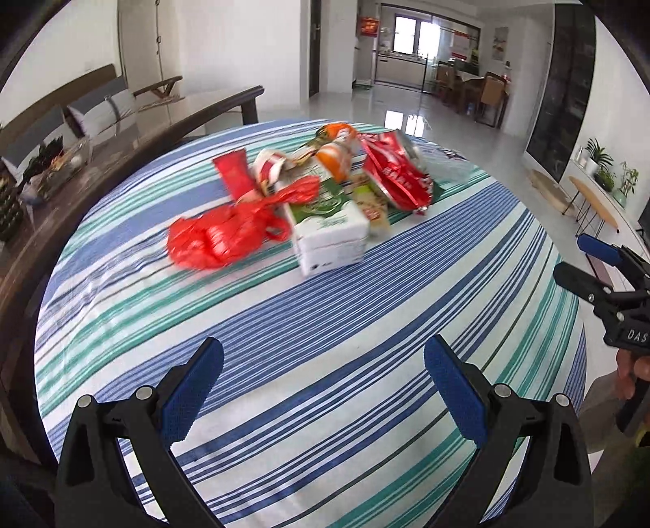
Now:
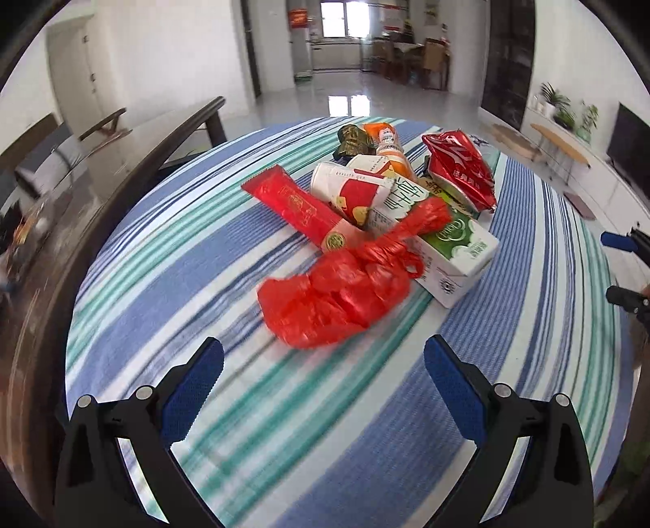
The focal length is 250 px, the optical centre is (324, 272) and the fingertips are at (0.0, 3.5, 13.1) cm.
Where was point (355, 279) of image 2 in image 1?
[222, 225]
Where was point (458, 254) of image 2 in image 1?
[307, 222]
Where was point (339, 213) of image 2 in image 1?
[257, 186]
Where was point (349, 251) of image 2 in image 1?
[235, 208]
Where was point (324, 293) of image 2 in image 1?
[199, 230]
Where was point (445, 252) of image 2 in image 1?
[298, 219]
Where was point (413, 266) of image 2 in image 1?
[274, 228]
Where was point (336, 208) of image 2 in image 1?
[257, 182]
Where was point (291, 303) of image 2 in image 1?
[182, 234]
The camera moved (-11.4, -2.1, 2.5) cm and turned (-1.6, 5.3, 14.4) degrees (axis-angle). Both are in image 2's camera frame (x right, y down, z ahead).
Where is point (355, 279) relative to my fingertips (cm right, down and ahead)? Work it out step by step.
Same point in image 1: (222, 225)
Lens distortion: small
Without the rotation = (222, 225) rotated by (1.6, -5.3, -14.4) degrees = (184, 247)
Disparity in x = 184 - 355 = -171 px
Pixels from centre = 184 - 324 = -140 px
Depth = (focal length * move right - pixels from centre * move ahead) / disparity = (250 * (-11.4) - (-140) * 2.5) / (-171) = (-2850 - (-350)) / (-171) = -2500 / (-171) = 14.6 cm
Right of the camera = (x - centre x) * depth / focal length = (355 - 324) * 14.6 / 250 = 1.8 cm
Down from the camera = (y - centre y) * depth / focal length = (279 - 272) * 14.6 / 250 = 0.4 cm
From the fingertips = (right, down, depth) - fingertips = (1.8, 0.4, 14.6) - (0.0, 3.5, 13.1) = (1.8, -3.1, 1.5) cm
If I closed now, would that point be between the fingertips? no
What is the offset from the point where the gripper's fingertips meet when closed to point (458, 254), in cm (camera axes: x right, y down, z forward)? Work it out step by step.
Same point in image 1: (307, 222)
Lens distortion: noticeable, but triangulation still works here
Without the rotation = (307, 222) rotated by (1.6, -5.3, -14.4) degrees = (271, 223)
Disparity in x = 271 - 458 = -187 px
Pixels from centre = 271 - 324 = -53 px
Depth = (focal length * move right - pixels from centre * move ahead) / disparity = (250 * (-11.4) - (-53) * 2.5) / (-187) = (-2850 - (-132.5)) / (-187) = -2717.5 / (-187) = 14.5 cm
Right of the camera ~ 8.6 cm
Down from the camera ~ -1.2 cm
From the fingertips = (right, down, depth) - fingertips = (8.6, -1.2, 14.5) - (0.0, 3.5, 13.1) = (8.6, -4.7, 1.4) cm
If I closed now, would that point be between the fingertips? no
